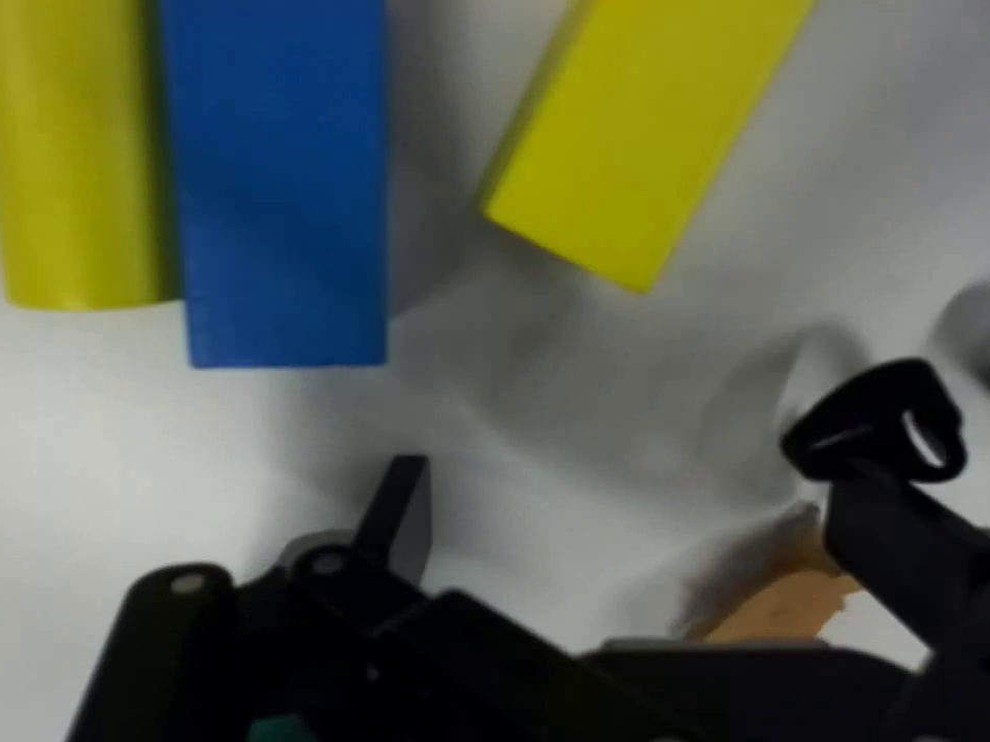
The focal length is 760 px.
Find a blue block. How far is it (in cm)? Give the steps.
Position in the image: (273, 65)
Endpoints: (174, 183), (384, 182)
Size in pixels = √((384 − 174)² + (183 − 182)²) = 210 px
Real size ≈ 2.9 cm
Depth = focal length × real size / size in pixels = 760 × 2.9 / 210 = 10.5 cm
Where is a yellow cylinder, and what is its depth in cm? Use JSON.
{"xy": [67, 83], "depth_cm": 10.2}
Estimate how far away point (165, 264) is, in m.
0.114
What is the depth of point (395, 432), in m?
0.153
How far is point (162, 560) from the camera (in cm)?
15.6
